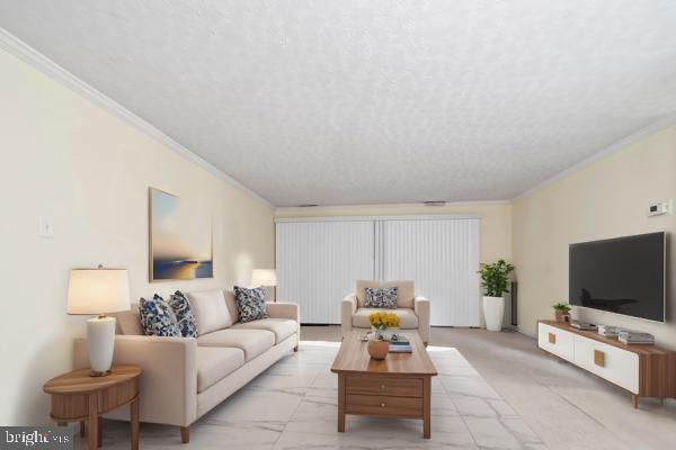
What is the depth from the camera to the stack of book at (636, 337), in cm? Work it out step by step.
Opposite edges: (617, 337), (654, 338)
Physical span across the view ≈ 32.9 cm
Span in the image = √((654 - 617)² + (338 - 337)²) = 37 px
Focal length ≈ 410 px
Distance = focal length × physical span / span in the image = 410 × 32.9 / 37 = 364.6 cm
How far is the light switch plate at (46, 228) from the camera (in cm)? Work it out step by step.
Opposite edges: (45, 216), (45, 238)
Physical span across the view ≈ 14.4 cm
Span in the image = 238 - 216 = 22 px
Distance = focal length × physical span / span in the image = 410 × 14.4 / 22 = 268.4 cm
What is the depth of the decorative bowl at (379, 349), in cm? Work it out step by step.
Opposite edges: (367, 349), (389, 349)
Physical span across the view ≈ 17.9 cm
Span in the image = 389 - 367 = 22 px
Distance = focal length × physical span / span in the image = 410 × 17.9 / 22 = 333.6 cm
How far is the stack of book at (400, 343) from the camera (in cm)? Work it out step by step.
Opposite edges: (389, 346), (412, 346)
Physical span across the view ≈ 20.7 cm
Span in the image = 412 - 389 = 23 px
Distance = focal length × physical span / span in the image = 410 × 20.7 / 23 = 369.0 cm
